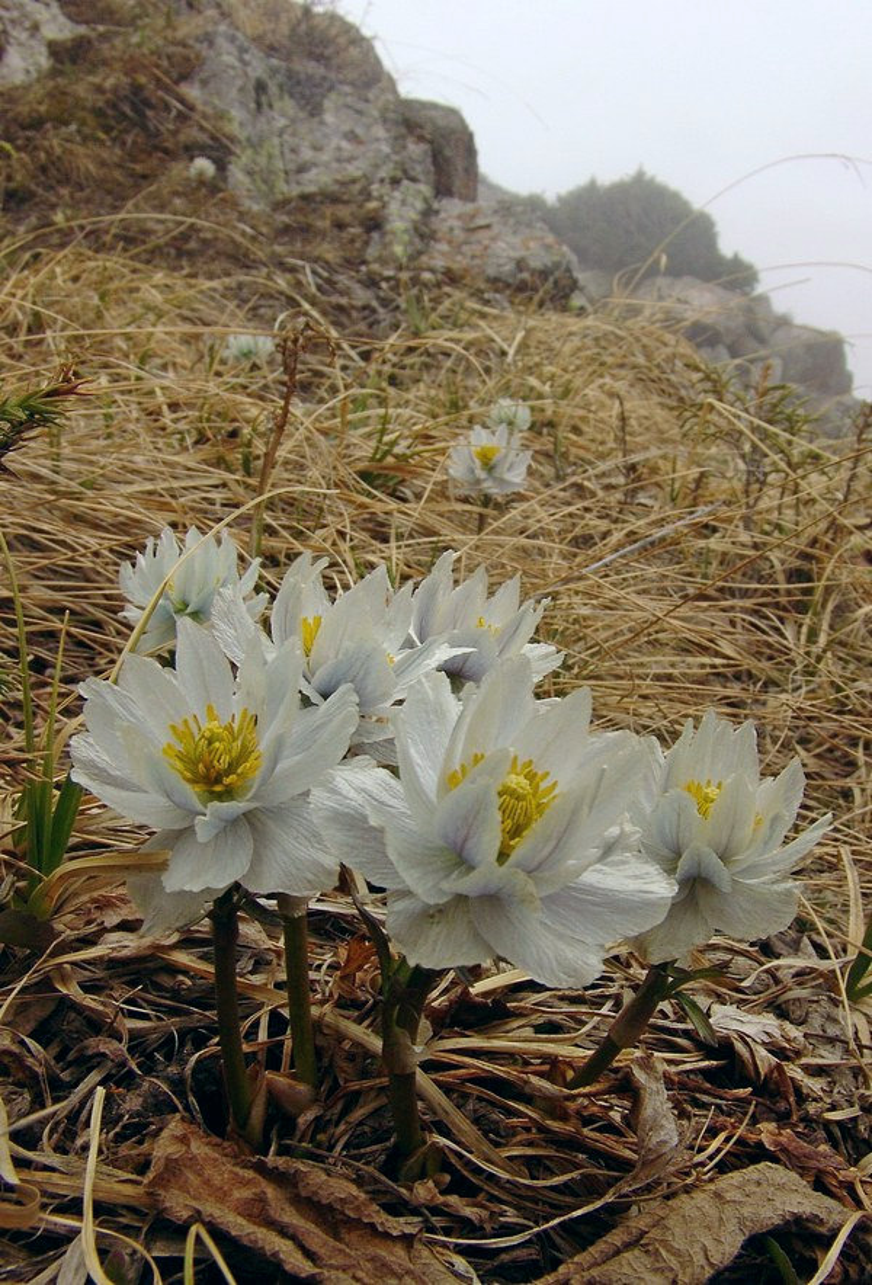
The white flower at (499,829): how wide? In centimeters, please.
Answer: ~5.3 cm
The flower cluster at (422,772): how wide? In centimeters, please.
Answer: ~12.6 cm
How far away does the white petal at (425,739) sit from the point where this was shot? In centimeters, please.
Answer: ~21.9 cm
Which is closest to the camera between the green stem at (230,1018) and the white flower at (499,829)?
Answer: the white flower
